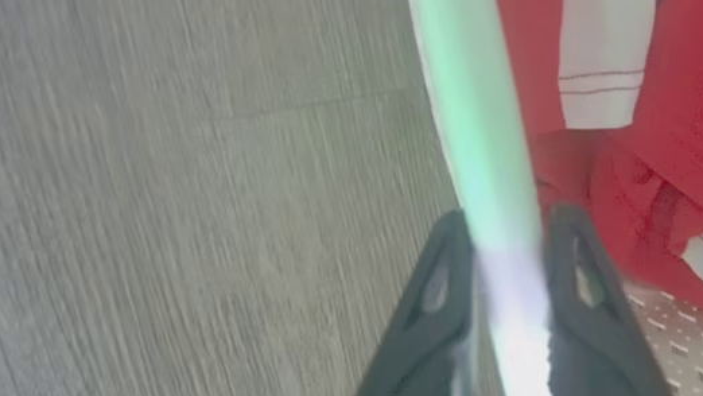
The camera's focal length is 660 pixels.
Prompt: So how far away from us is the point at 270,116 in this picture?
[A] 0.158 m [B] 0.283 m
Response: B

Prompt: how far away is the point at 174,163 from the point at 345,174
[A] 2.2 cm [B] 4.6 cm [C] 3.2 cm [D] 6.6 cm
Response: D

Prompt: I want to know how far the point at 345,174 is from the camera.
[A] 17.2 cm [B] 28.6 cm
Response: B

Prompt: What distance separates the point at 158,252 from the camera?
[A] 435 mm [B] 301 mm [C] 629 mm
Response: B

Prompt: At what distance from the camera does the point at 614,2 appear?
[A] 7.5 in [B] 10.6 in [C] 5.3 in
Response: A

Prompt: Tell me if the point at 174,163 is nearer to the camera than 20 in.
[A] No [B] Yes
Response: B

